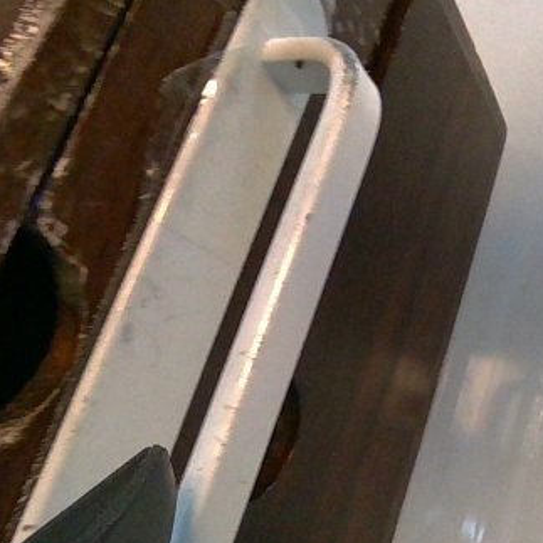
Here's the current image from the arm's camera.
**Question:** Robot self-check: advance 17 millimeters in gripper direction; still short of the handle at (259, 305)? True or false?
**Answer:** true

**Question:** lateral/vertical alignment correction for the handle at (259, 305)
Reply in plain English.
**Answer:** It needs 32 millimeters to the left and 7 millimeters up.

